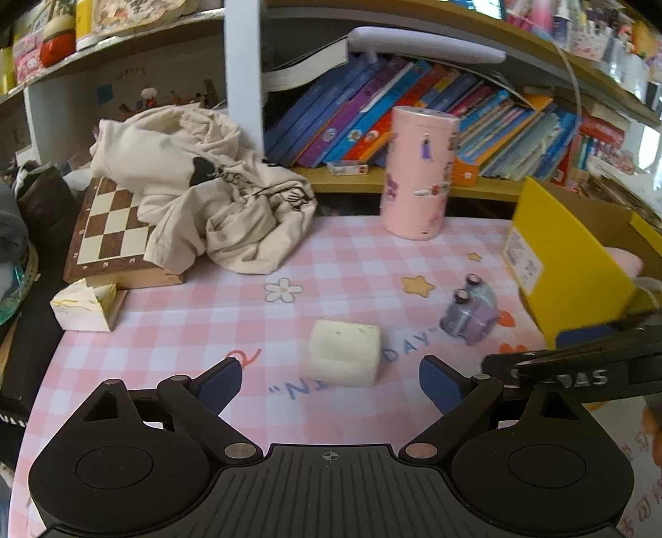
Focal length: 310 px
The bookshelf @ (345, 180) sits 43.8 centimeters from the camera.
Weighing the cream foam block @ (344, 358) against the chessboard @ (112, 232) for camera distance, the nearer is the cream foam block.
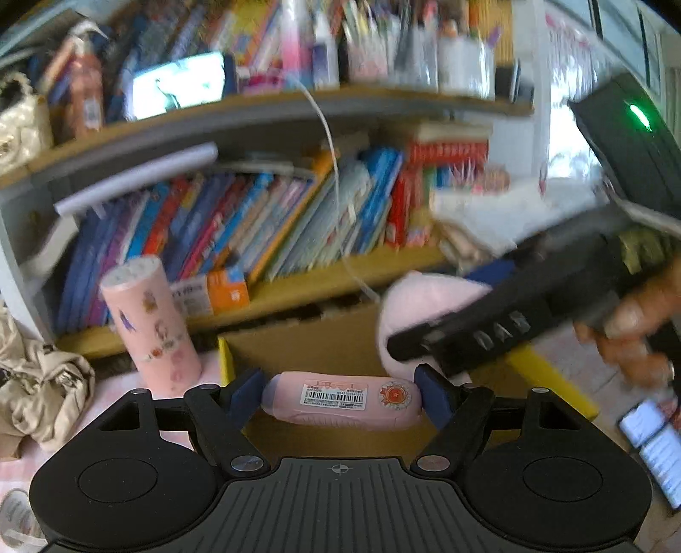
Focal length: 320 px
The tall pink tube @ (151, 323) sits 30.8 centimeters from the camera.
Weighing the open cardboard box @ (340, 340) against the pink oblong case @ (340, 402) for camera distance, the nearer is the pink oblong case.
